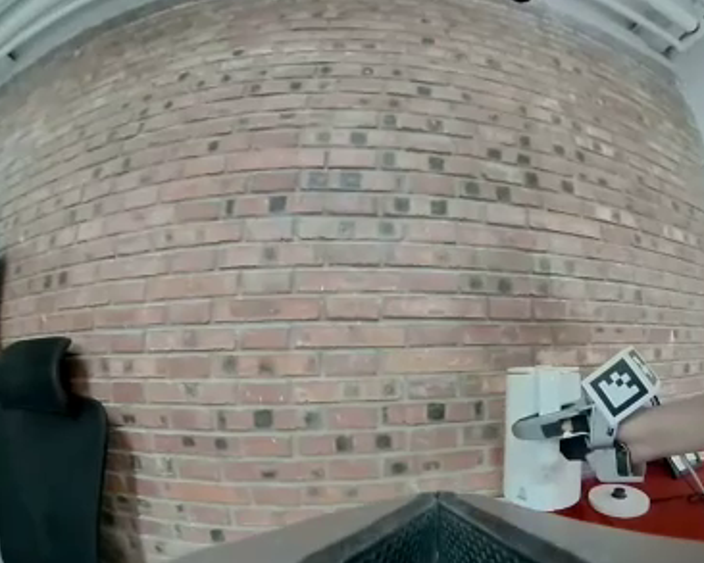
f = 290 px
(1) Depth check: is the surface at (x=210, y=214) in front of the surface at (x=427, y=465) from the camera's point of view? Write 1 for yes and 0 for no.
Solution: 0
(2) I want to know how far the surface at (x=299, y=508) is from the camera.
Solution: 53.2 centimeters
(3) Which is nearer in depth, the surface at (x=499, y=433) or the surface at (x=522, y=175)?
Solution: the surface at (x=499, y=433)
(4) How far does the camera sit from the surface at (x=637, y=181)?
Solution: 66.8 centimeters
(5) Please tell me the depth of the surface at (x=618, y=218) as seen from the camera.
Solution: 64.1 centimeters
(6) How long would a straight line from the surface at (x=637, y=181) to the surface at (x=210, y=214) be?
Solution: 122.4 centimeters
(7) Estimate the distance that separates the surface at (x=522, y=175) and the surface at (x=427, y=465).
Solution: 76.1 centimeters
